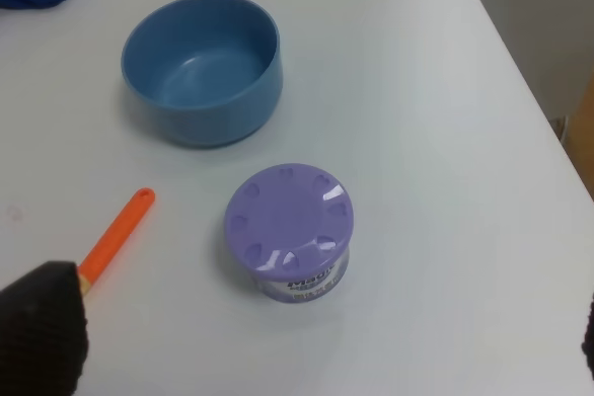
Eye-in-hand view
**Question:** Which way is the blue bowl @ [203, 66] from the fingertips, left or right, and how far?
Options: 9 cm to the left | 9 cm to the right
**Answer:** 9 cm to the left

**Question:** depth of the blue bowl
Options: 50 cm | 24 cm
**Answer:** 50 cm

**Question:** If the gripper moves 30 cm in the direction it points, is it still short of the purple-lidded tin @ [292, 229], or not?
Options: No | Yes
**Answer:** No

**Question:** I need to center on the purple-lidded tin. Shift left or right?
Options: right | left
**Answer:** left

